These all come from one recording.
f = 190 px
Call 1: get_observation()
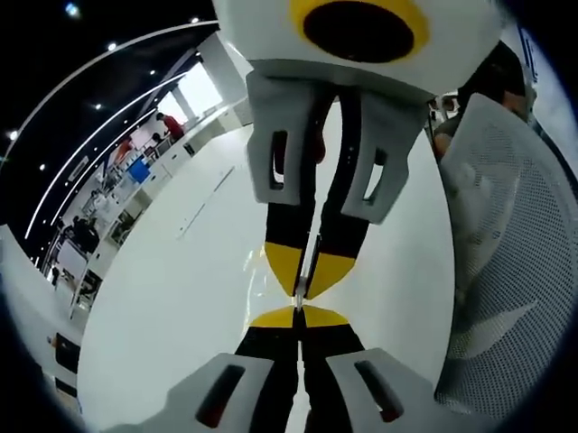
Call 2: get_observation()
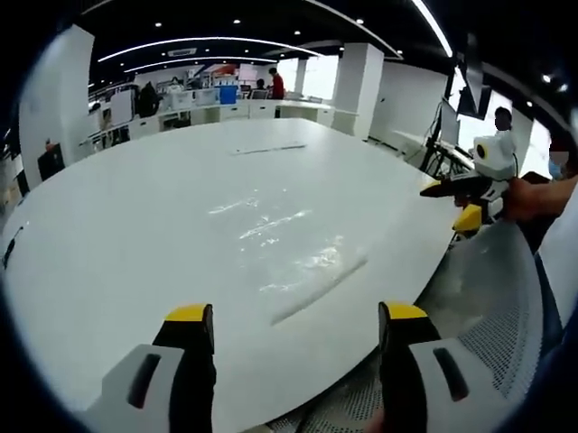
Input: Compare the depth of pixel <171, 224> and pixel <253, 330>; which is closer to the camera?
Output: pixel <253, 330>
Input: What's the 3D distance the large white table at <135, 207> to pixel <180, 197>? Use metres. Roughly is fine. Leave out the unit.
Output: 0.11
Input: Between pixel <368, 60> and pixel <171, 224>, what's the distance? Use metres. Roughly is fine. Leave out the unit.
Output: 4.94
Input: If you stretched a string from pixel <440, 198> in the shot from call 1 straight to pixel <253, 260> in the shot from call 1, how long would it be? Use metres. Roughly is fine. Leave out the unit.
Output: 0.33
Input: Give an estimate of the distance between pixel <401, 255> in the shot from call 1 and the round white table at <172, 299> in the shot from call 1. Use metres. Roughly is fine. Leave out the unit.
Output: 0.43
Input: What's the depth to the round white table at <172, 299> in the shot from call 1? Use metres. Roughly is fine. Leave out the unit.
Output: 0.31
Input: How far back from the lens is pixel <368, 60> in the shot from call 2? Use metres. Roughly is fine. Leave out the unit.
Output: 3.06
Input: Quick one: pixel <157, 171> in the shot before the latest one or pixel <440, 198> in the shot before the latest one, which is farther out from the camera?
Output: pixel <157, 171> in the shot before the latest one
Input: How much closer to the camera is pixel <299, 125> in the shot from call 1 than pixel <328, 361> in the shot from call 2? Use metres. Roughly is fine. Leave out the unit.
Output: 0.07
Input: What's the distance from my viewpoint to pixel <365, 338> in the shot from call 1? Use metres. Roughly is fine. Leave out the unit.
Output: 0.17
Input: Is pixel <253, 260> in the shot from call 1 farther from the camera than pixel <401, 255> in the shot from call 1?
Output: Yep.
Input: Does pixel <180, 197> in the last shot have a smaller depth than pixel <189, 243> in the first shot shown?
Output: Yep.
